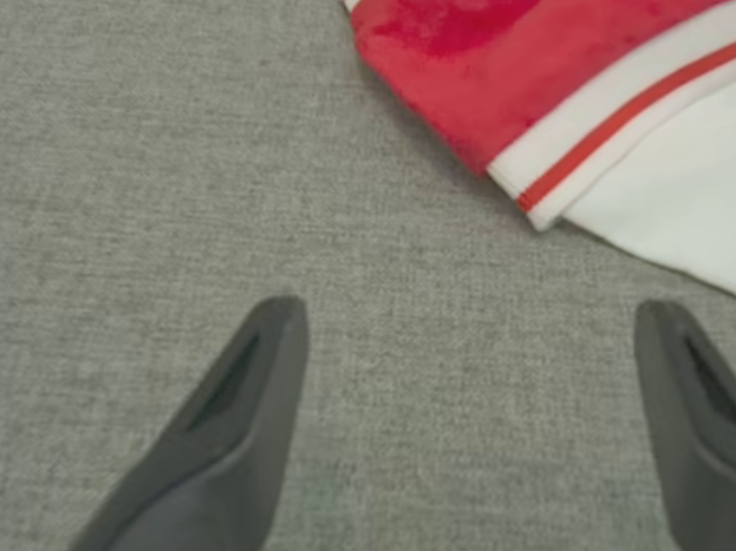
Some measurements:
What's the depth of point (98, 339) in this frame? 6 in.
What distance separates point (441, 459) from the camera? 5 in.
Estimate the distance between the camera and point (411, 463). 5 in.
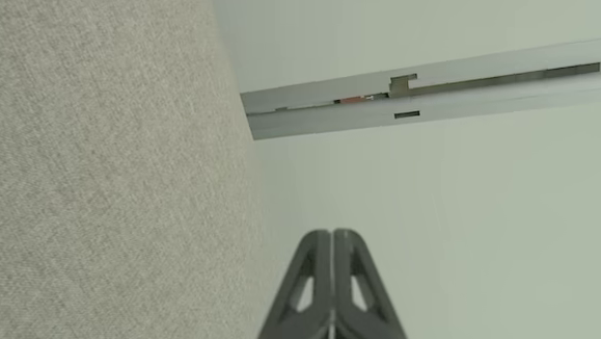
What's the depth of point (119, 213) in this frame? 9 in.
What distance separates point (22, 53) from the camera? 7 in.
Estimate the distance between the camera and point (152, 186). 10 in.
